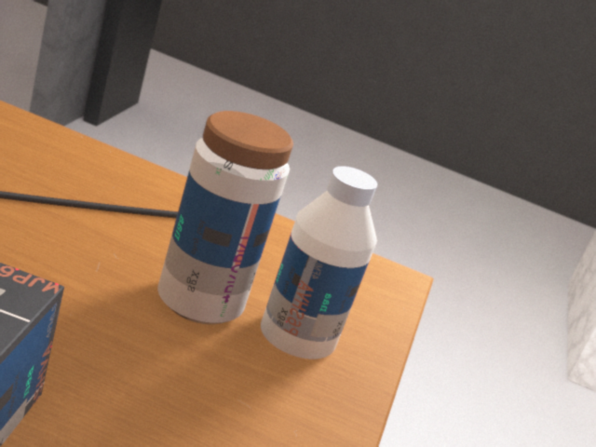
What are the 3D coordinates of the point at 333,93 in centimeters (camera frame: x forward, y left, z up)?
(300.7, -12.1, 43.7)

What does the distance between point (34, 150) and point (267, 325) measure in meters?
0.283

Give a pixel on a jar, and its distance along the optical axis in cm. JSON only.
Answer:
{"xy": [224, 216], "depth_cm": 56.6}

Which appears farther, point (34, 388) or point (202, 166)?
point (202, 166)

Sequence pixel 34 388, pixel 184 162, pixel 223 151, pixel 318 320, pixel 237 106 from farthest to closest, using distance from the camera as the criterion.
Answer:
1. pixel 237 106
2. pixel 184 162
3. pixel 318 320
4. pixel 223 151
5. pixel 34 388

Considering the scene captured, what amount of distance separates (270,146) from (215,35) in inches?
102.01

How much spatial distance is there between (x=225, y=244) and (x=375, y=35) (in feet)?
7.939

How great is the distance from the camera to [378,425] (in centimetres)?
57.0

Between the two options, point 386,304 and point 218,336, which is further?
point 386,304

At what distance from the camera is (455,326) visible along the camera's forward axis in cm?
206.7

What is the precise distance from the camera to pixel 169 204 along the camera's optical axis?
2.453 feet

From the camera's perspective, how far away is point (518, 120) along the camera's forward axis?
2.850 m

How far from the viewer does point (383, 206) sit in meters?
2.549

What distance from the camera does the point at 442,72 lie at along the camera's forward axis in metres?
2.869

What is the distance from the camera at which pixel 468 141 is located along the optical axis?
2923 millimetres

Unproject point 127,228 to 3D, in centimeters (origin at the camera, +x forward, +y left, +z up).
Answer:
(69.2, 13.2, -0.4)

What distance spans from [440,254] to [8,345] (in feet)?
6.661

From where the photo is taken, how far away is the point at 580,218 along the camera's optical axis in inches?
114.16
